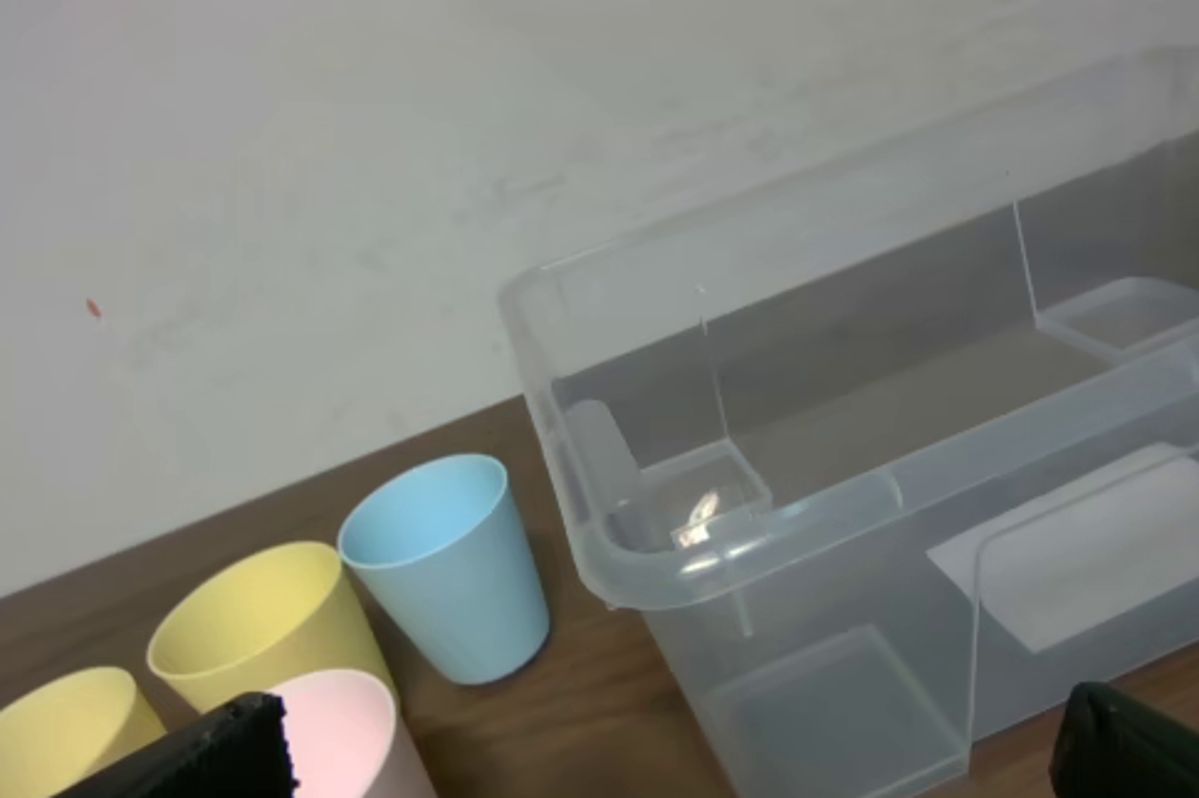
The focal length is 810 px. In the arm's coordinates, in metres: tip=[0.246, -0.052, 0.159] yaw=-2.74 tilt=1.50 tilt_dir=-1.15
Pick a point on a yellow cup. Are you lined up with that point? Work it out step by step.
Yellow cup: at (82, 720)
Spot straight below the gripper: below the image
Gap right in the image ≈ -0.257 m
Gap up in the image ≈ 0.145 m
Image right, in the arm's axes = (cos(yaw), sin(yaw)) = (cos(-2.74), sin(-2.74)) = (-0.920, -0.391)
Image up, in the arm's axes = (-sin(yaw), cos(yaw)) = (0.391, -0.920)
Move = gap right × image right + gap up × image up = -0.257 × (-0.920, -0.391) + 0.145 × (0.391, -0.920) = (0.293, -0.033) m
Target = tip + move = (0.246, -0.052) + (0.293, -0.033) = (0.539, -0.085) m
Length of the move = √(0.293² + (-0.033)²) = 0.295 m
Lined up (within 0.02 m)? 0.295 ≥ 0.02, so no
